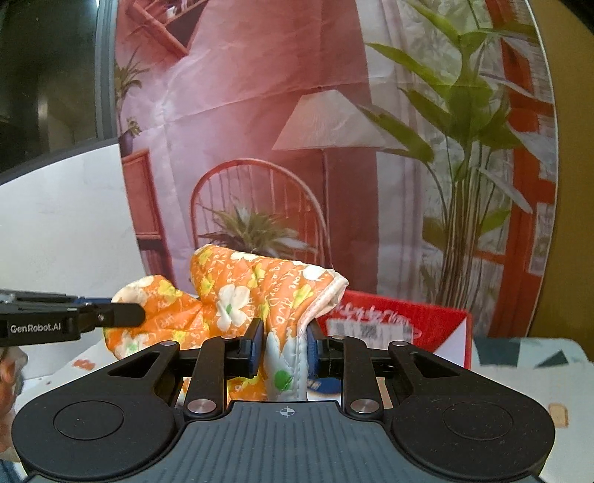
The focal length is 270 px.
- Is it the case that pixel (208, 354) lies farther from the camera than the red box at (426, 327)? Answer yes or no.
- No.
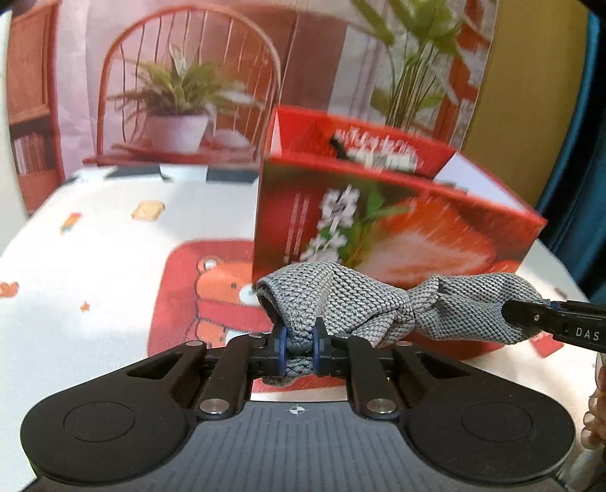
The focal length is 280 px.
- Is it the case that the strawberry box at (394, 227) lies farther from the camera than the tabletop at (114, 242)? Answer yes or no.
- No.
